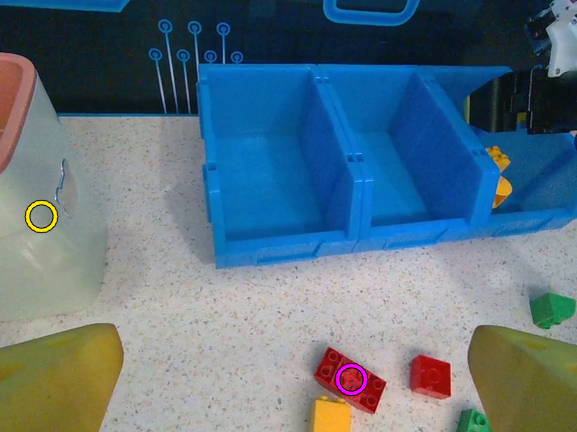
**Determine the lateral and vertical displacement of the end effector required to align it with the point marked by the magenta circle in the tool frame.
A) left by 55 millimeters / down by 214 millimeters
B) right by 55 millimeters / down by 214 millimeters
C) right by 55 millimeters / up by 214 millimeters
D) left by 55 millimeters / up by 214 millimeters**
B)

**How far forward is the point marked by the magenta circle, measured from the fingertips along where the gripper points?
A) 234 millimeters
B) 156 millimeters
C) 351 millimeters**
B)

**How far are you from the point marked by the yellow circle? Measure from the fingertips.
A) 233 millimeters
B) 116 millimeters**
A)

